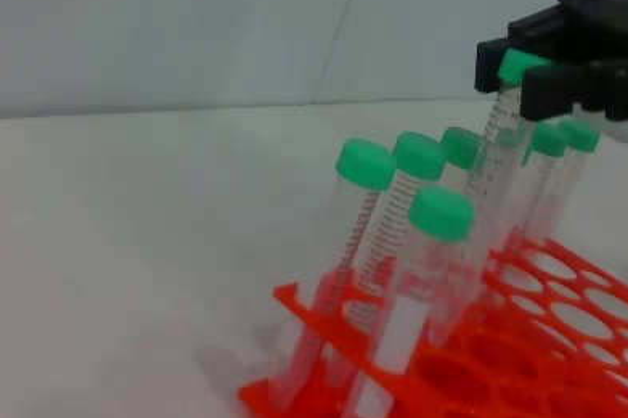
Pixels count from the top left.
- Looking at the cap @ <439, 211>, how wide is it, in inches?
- About 0.8 inches across.
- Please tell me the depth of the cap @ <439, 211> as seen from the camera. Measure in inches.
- The camera is 13.0 inches from the cap @ <439, 211>.
